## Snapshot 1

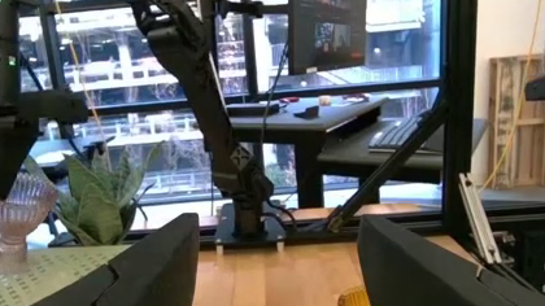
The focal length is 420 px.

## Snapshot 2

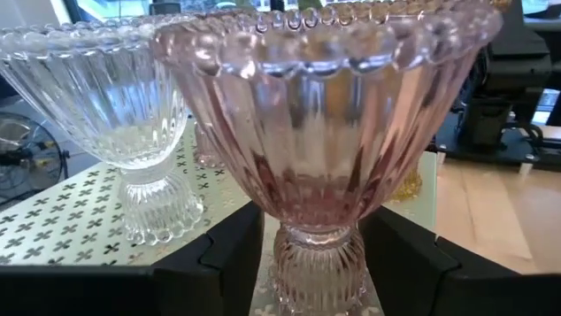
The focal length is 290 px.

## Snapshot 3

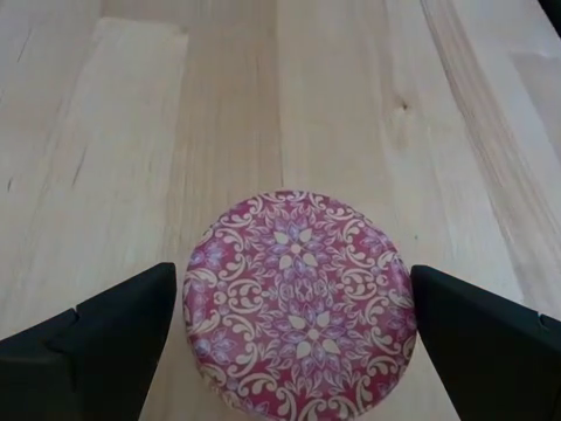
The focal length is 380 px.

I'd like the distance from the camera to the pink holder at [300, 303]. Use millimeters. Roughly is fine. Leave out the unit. 95
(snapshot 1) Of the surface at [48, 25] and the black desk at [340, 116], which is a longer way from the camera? surface at [48, 25]
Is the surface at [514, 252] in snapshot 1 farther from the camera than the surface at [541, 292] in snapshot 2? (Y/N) Y
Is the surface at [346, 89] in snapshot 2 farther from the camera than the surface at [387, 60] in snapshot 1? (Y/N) N
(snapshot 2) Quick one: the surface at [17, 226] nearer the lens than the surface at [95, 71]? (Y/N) N
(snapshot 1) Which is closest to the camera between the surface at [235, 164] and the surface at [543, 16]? surface at [235, 164]
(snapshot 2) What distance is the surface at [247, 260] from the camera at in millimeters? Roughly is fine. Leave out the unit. 79
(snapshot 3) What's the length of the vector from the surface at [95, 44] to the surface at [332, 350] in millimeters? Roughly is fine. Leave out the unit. 180
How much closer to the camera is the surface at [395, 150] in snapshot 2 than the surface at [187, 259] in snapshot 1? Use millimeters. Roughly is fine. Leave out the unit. 27
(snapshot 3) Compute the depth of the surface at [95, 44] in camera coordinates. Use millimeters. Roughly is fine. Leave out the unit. 182
